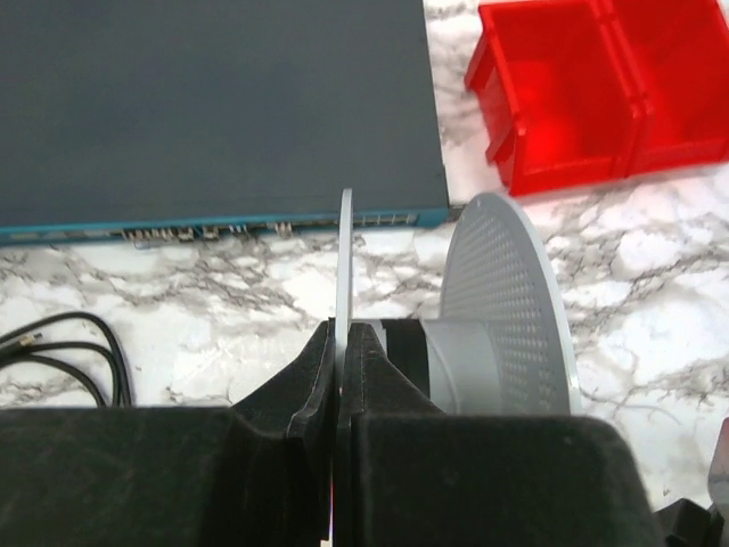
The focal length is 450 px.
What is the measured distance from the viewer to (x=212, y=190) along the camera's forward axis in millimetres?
397

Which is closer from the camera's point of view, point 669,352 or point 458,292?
point 458,292

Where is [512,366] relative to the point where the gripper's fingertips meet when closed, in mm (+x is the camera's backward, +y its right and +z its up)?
(-17, 60, -14)

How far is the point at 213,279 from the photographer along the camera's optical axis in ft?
1.38

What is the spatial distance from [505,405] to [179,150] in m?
0.36

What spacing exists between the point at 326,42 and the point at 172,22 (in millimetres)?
153

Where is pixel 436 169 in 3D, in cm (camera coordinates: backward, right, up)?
(-41.4, 6.4, 10.2)

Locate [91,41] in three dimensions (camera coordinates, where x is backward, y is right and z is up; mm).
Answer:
(-426, -266, 229)

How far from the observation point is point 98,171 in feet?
1.30

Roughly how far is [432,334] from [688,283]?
15.45 inches

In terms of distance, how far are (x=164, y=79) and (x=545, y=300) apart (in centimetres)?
42.3

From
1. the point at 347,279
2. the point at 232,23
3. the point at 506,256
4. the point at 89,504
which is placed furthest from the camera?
the point at 232,23

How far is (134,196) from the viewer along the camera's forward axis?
15.43 inches

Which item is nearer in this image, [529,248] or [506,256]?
[529,248]

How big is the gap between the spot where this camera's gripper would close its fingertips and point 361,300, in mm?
275

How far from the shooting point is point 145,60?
0.42 metres

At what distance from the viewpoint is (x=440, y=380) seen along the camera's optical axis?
7.00 inches

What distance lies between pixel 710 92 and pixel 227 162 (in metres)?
0.49

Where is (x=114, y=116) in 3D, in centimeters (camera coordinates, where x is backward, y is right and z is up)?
(-40.9, -23.4, 15.0)

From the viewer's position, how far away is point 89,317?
0.40 meters

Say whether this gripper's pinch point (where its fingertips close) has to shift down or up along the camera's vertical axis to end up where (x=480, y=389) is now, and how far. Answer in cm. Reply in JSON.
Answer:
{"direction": "down", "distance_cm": 2.5}

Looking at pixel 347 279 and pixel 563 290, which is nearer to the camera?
pixel 347 279

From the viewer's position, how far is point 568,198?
1.514 feet

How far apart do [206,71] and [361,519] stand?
18.73 inches

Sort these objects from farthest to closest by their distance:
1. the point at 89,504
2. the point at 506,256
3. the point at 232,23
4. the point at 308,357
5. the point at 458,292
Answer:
the point at 232,23 > the point at 458,292 > the point at 506,256 > the point at 308,357 > the point at 89,504

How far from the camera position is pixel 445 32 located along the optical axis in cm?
50.5

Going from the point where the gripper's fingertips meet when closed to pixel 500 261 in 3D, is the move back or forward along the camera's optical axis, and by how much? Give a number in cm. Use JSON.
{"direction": "forward", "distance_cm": 3.1}
